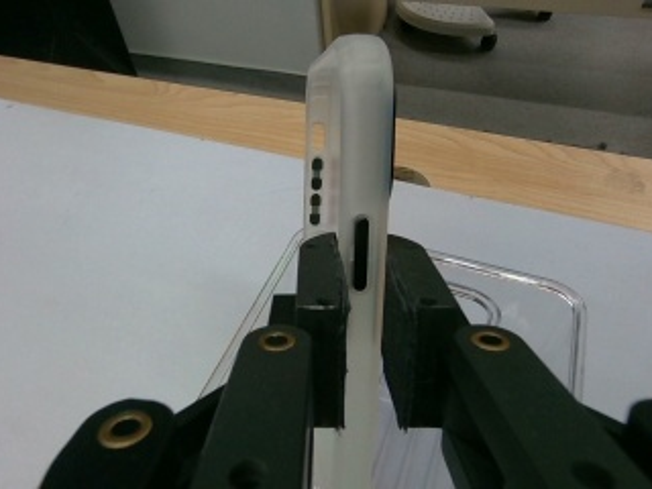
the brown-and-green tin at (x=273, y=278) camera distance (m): not in the image
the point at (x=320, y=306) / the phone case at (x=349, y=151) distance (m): 0.030
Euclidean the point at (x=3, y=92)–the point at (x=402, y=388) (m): 0.546
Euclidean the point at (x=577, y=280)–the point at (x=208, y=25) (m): 1.513
